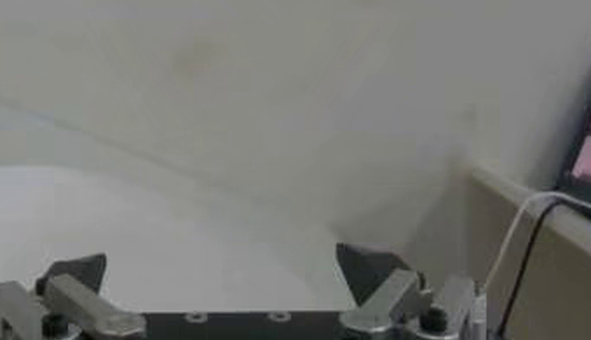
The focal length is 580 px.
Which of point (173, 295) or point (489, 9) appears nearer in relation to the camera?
point (173, 295)

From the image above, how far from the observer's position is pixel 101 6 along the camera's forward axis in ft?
2.143

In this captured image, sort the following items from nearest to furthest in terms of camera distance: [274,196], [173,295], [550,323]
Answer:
1. [173,295]
2. [274,196]
3. [550,323]

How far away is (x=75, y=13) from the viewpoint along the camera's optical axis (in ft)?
2.124

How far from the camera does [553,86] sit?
828 mm

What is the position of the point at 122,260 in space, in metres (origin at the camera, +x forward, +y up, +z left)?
(0.438, -0.071, 0.135)

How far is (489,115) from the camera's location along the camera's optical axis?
0.817m

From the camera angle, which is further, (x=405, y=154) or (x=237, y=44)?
(x=405, y=154)

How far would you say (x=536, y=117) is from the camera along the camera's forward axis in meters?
0.834

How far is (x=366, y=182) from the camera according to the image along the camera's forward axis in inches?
31.58

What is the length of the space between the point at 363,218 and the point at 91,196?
428mm

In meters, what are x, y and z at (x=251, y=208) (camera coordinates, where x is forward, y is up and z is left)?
(0.733, -0.048, 0.057)

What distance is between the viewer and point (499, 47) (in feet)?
2.603

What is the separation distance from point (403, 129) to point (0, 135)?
0.504 metres

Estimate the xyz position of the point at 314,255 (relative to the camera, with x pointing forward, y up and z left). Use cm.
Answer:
(67.6, -9.6, -1.9)

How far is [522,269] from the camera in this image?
25.75 inches

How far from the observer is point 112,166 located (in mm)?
625

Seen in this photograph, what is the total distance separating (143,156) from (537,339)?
2.056 feet

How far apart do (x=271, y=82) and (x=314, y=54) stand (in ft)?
0.215

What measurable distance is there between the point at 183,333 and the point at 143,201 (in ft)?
1.253

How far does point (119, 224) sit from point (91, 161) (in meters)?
0.159

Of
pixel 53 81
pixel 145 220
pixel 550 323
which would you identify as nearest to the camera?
pixel 145 220
